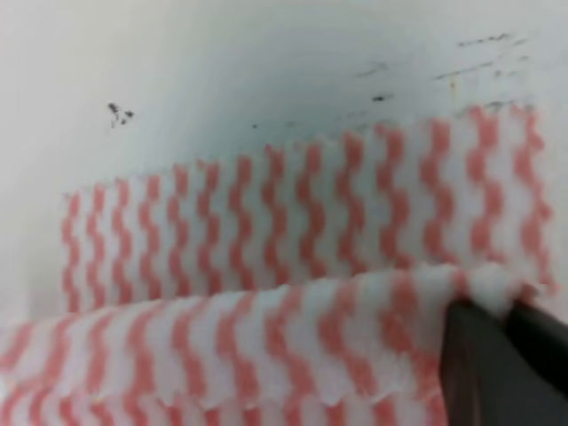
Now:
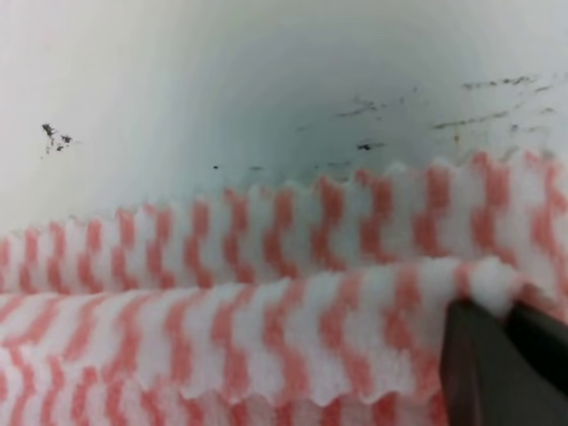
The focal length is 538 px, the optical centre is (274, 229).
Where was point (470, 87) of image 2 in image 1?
[463, 45]
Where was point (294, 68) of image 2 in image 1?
[319, 42]
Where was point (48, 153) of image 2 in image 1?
[113, 126]
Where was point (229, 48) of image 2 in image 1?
[265, 30]
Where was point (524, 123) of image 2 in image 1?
[505, 69]
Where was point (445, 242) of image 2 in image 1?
[445, 166]
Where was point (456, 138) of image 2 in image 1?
[452, 85]
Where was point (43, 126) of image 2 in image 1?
[109, 105]
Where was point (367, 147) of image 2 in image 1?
[381, 98]
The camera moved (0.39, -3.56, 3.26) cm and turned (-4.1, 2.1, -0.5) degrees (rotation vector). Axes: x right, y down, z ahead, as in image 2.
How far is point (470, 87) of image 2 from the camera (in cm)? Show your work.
In image 1: (463, 45)
Lens distortion: small
Without the rotation = (463, 45) rotated by (4.1, -2.1, 0.5) degrees = (448, 5)
Shift in y = 5 − 87 = -82 px
Pixels from centre = 5 − 229 = -224 px
Depth = (focal length × move down − pixels from centre × move ahead) / shift = (538 × (-3.56) − (-224) × 3.26) / (-82) = (-1915.28 − (-730.24)) / (-82) = -1185.04 / (-82) = 14.5 cm
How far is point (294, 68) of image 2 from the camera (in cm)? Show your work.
In image 1: (319, 42)
Lens distortion: small
Without the rotation = (319, 42) rotated by (4.1, -2.1, 0.5) degrees = (302, -1)
Shift in y = -1 − 68 = -69 px
Pixels from centre = -1 − 229 = -230 px
Depth = (focal length × move down − pixels from centre × move ahead) / shift = (538 × (-3.56) − (-230) × 3.26) / (-69) = (-1915.28 − (-749.8)) / (-69) = -1165.48 / (-69) = 16.9 cm
